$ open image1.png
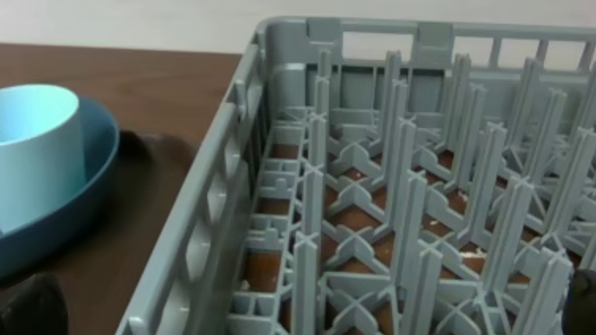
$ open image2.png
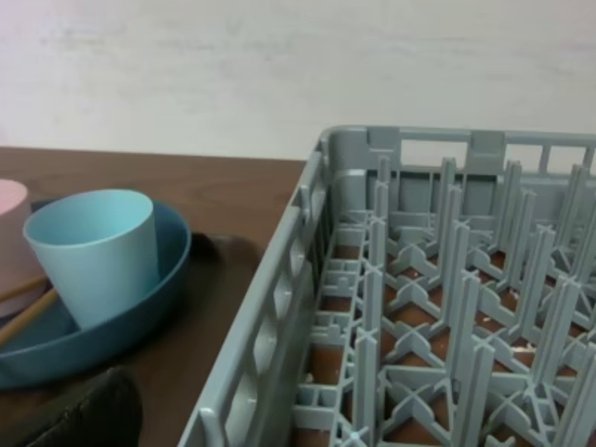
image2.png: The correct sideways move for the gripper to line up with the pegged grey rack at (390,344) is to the right.
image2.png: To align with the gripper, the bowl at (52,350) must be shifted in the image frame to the right.
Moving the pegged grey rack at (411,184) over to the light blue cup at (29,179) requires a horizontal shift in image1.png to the left.
